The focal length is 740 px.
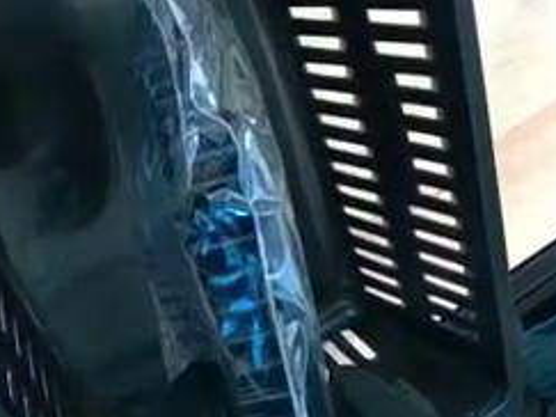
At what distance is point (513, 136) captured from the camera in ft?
1.005

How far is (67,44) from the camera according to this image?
177mm

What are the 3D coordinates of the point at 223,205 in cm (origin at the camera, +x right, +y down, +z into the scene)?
(-0.7, 0.0, 9.0)

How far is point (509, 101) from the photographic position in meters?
0.298

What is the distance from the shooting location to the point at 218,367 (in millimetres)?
93

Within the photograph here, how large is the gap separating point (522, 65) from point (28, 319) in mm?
206

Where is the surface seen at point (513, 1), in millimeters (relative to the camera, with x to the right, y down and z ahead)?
(82, -73, 278)

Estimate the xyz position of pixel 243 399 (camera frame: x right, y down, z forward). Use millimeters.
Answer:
(-4, 24, 91)

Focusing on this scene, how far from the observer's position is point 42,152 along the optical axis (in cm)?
18.2

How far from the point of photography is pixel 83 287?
0.201m

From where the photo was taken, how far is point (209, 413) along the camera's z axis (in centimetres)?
8.3

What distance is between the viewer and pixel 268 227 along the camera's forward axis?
9.1 centimetres

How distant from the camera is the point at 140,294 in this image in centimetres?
20.9
